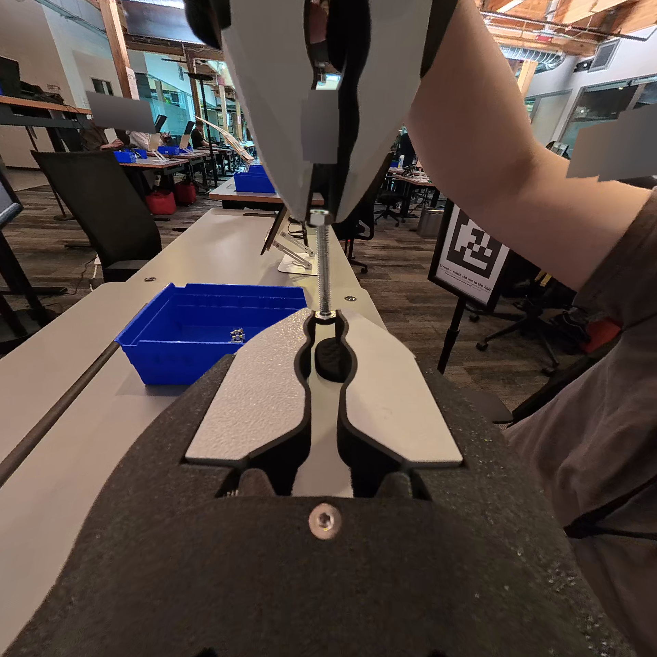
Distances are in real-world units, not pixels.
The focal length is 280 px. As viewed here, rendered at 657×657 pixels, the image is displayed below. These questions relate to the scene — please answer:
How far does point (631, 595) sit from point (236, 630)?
429mm

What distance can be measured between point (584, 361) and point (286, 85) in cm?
76.9

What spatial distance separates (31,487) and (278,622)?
473 mm

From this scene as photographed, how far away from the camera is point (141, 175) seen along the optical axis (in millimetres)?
3830

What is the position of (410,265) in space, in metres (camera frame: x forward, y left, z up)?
(3.162, -0.940, 0.724)

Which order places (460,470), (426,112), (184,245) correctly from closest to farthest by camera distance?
(460,470), (426,112), (184,245)

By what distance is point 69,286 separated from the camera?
218.5 cm

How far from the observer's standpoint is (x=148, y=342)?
1.350ft

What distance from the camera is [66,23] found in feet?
15.670

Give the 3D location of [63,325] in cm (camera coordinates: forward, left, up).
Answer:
(59.5, 57.2, 0.6)

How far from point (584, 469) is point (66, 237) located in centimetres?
439.9

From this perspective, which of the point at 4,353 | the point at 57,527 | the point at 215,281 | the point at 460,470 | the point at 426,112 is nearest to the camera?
the point at 460,470

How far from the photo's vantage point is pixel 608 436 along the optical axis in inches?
11.67

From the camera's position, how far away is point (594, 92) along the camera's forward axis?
4.882 meters

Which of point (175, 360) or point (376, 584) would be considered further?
point (175, 360)

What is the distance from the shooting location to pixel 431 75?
21.7 cm

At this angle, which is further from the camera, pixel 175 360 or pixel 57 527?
pixel 175 360

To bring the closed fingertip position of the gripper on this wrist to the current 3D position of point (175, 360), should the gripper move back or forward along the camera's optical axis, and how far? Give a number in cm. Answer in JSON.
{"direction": "forward", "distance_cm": 29.3}

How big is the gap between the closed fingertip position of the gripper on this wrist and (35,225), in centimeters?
489.4

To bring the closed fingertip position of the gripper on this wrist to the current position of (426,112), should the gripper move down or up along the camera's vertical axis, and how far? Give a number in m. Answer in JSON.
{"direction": "up", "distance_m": 0.180}

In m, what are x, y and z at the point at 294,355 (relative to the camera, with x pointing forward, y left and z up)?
(0.096, 0.012, -0.009)

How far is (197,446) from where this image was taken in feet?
0.215

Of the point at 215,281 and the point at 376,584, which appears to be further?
the point at 215,281

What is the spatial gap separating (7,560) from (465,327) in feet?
7.595

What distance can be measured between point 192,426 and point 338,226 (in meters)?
2.333

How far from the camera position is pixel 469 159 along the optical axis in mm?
266

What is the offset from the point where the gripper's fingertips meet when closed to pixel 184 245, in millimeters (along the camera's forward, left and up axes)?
(1042, 619, 348)
